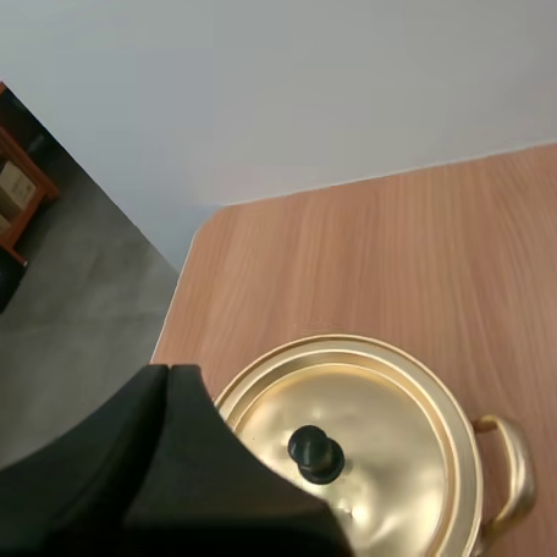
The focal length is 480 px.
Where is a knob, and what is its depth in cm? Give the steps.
Position in the image: (316, 452)
Edge pixels: (293, 433), (337, 477)
Apparent size = sqrt((337 - 293)^2 + (477 - 433)^2) = 62 px
Real size: about 3.5 cm
Distance = focal length * real size / apparent size = 480 * 3.5 / 62 = 27.1 cm
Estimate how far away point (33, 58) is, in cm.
47.5
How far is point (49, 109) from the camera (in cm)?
52.9
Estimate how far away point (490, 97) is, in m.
0.409
